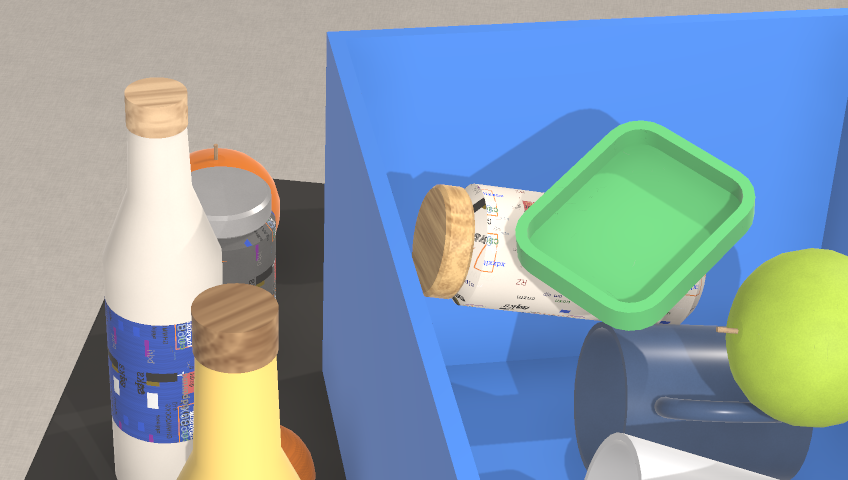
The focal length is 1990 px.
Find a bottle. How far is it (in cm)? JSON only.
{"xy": [155, 286], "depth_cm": 97.9}
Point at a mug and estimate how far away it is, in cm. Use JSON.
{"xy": [677, 399], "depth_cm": 95.7}
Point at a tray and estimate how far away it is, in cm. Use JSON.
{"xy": [635, 224], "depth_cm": 97.8}
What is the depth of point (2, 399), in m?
2.613
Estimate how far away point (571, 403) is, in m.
1.134
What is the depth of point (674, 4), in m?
3.678
